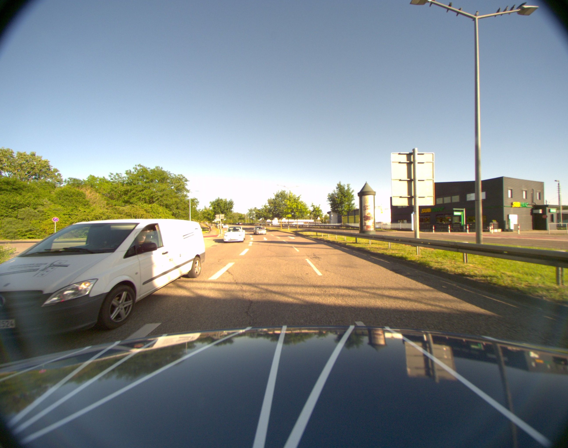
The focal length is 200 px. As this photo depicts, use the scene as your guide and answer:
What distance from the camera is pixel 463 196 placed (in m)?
30.9

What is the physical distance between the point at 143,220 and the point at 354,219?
53275 millimetres

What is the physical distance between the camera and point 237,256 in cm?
1163

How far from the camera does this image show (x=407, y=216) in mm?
39876

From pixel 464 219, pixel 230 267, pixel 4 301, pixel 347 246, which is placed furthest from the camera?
pixel 464 219

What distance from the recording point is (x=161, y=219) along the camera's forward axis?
35.4 metres

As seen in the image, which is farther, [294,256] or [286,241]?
[286,241]

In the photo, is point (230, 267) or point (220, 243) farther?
point (220, 243)

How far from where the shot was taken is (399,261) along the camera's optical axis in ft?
24.7

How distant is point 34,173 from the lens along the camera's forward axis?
55.1 m

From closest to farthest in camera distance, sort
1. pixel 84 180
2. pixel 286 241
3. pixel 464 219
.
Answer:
pixel 286 241 → pixel 464 219 → pixel 84 180

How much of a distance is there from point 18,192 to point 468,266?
56.5 m

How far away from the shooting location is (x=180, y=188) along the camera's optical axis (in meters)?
45.8

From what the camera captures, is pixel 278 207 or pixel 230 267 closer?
pixel 230 267

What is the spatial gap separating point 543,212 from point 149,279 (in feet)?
152

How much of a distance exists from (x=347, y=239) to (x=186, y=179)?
140 ft

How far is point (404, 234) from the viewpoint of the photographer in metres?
23.1

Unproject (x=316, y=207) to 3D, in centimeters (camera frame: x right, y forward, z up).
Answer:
(856, 5394, 507)

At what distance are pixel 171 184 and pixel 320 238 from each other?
47.9m

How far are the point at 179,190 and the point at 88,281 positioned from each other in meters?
50.7

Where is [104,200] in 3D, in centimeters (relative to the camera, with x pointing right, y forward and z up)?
(-4072, 4493, 576)

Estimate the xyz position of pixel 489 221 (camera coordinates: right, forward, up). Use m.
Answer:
(28.64, 27.90, 0.72)

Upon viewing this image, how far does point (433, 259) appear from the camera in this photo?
7.79m
